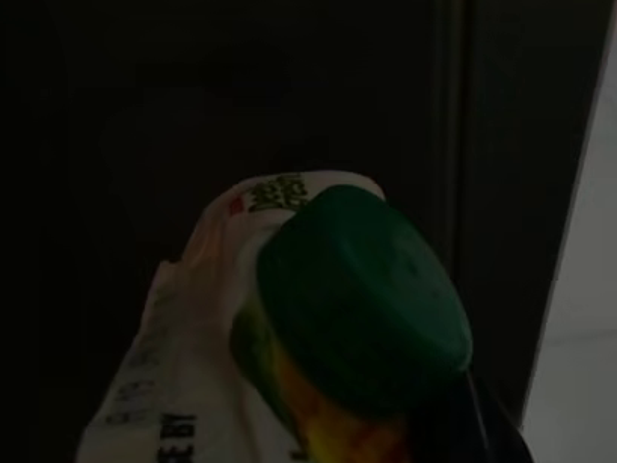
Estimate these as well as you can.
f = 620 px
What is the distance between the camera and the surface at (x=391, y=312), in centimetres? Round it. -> 7
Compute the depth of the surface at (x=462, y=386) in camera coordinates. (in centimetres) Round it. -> 7
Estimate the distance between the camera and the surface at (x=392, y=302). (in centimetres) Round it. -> 7
